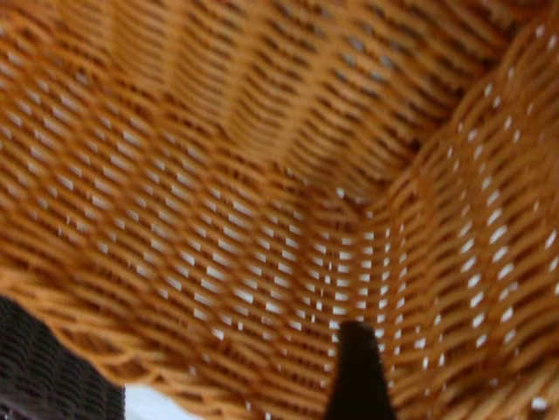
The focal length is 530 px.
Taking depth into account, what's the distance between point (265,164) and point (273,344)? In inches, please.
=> About 2.8 in.
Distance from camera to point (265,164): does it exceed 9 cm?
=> Yes.
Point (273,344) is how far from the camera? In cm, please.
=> About 18.5 cm.
